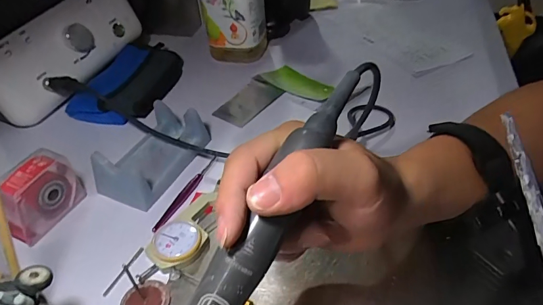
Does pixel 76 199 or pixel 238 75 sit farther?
pixel 238 75

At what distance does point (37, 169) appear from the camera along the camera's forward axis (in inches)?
12.55

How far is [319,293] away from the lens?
27.9 centimetres

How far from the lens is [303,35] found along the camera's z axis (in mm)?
636

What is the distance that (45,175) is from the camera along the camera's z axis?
1.052 feet

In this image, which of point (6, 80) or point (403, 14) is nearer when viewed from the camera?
point (6, 80)

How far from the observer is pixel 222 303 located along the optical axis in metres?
0.181

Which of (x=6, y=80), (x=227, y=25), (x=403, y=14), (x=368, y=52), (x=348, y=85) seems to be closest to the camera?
(x=348, y=85)

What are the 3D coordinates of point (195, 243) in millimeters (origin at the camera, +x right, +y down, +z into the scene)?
(-58, 70, 304)

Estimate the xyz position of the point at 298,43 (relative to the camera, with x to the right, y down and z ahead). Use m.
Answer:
(0.042, -0.173, 0.632)

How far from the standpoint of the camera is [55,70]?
0.455 meters

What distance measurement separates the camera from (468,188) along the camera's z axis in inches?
10.38

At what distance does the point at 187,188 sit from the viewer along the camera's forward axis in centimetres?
35.7

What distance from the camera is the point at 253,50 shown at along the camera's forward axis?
539 millimetres

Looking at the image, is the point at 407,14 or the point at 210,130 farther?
the point at 407,14

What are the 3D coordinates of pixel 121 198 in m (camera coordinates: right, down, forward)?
(-0.134, 0.041, 0.354)

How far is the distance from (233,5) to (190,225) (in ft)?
0.992

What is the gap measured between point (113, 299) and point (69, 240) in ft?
0.260

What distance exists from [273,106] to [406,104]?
0.639 feet

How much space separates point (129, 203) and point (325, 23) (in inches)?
18.37

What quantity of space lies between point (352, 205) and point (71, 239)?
253 mm

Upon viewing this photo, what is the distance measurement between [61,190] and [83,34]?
0.756 ft

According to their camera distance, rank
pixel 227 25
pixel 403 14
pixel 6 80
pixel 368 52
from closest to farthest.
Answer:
pixel 6 80 < pixel 227 25 < pixel 368 52 < pixel 403 14
